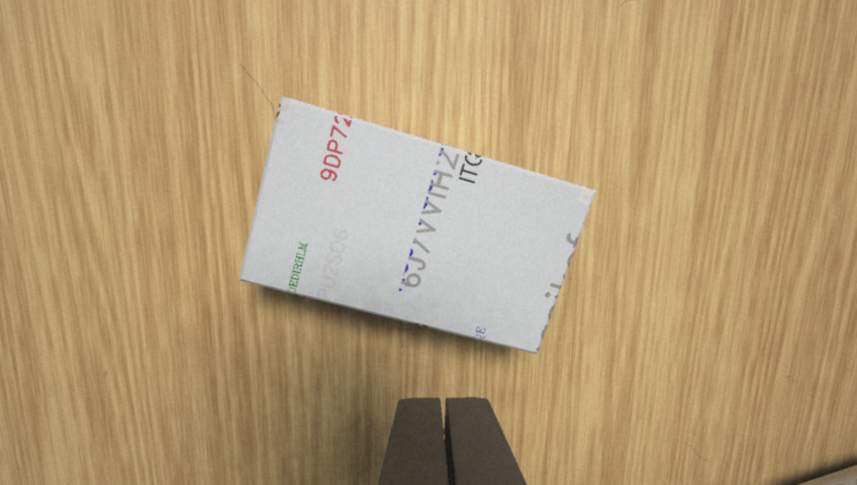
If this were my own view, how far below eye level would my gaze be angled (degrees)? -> 76 degrees
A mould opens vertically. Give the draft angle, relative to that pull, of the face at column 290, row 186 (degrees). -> 90 degrees
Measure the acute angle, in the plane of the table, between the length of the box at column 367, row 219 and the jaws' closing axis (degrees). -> 16 degrees
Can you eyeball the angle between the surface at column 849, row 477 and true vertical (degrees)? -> 24 degrees
